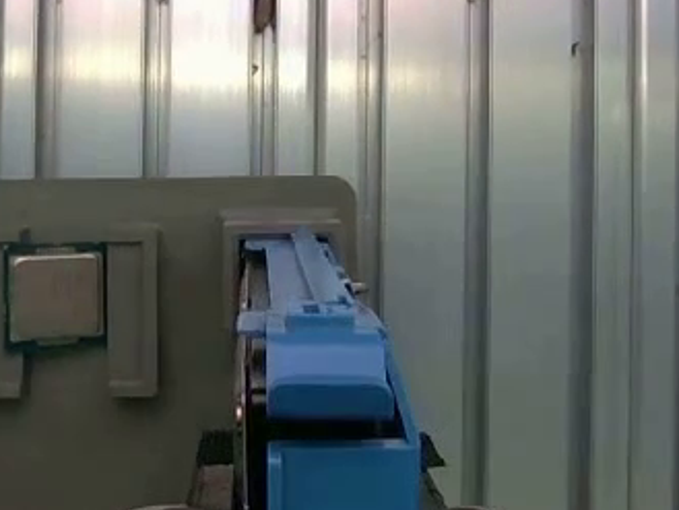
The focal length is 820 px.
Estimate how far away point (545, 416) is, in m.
0.30
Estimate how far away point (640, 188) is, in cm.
30.9
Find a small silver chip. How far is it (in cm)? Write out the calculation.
Location: (52, 285)
Edge pixels: (9, 296), (102, 296)
Apparent size = 102 - 9 = 93 px
Actual size ≈ 3.2 cm
Distance from the camera = focal length · actual size / apparent size = 820 · 3.2 / 93 = 28.2 cm
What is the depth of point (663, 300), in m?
0.31
